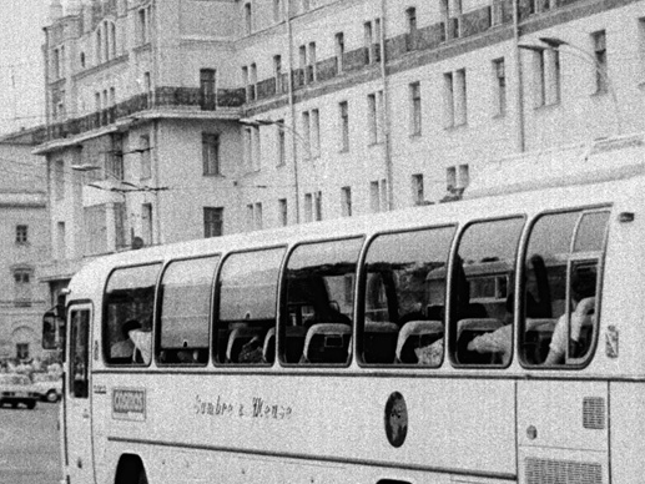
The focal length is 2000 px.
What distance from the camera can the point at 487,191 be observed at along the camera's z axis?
13287mm

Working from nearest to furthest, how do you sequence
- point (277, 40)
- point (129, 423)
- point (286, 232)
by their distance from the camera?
1. point (286, 232)
2. point (129, 423)
3. point (277, 40)

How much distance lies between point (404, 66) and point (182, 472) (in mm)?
49054

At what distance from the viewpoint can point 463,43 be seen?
61724mm

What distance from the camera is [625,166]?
12157 millimetres

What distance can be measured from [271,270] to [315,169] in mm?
56213

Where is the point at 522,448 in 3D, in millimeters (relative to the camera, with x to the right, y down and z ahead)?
(1194, 1237, 11929)

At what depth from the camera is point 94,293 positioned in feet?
65.3

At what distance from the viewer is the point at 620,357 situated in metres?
11.0

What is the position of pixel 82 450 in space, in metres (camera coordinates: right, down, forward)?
(-2.38, 2.08, 20.02)

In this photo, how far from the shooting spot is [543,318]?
38.9 feet

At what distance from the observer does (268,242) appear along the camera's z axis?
15.8 metres

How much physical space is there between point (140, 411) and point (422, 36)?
47.2 metres

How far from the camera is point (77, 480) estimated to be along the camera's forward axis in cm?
2017

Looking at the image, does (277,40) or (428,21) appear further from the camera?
(277,40)

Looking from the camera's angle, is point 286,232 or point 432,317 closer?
point 432,317

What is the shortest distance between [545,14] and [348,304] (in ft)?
145

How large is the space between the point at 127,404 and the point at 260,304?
3.41m

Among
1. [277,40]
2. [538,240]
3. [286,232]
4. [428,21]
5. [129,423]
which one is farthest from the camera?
[277,40]

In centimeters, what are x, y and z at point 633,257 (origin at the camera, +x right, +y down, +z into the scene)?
(172, 9, 1103)

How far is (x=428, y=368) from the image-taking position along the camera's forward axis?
13185 mm

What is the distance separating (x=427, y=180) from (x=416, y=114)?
103 inches
